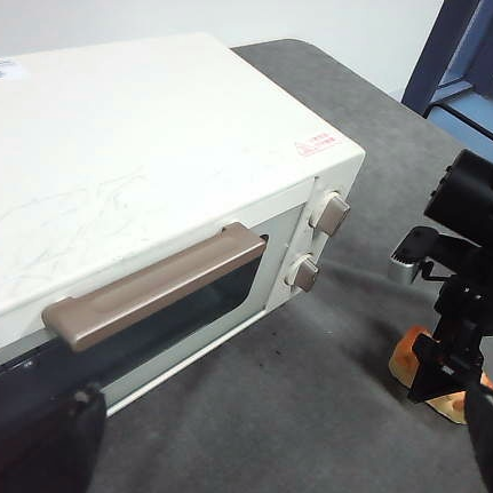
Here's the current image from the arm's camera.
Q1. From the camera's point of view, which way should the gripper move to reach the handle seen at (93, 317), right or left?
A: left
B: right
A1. A: left

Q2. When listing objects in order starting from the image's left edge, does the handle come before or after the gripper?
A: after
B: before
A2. B: before

